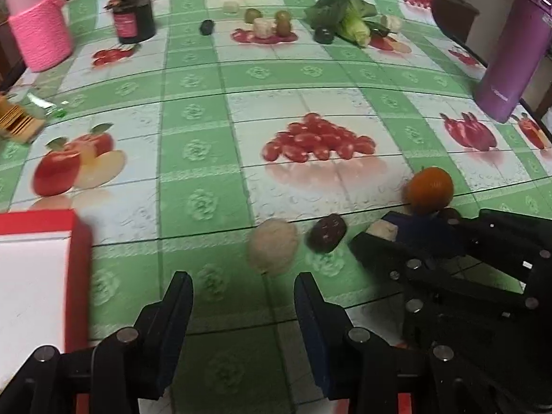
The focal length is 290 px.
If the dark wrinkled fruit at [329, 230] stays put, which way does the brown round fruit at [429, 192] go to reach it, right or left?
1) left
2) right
1

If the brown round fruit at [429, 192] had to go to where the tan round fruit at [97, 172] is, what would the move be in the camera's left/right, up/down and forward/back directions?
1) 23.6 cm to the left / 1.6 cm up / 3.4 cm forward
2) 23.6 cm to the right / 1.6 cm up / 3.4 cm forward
1

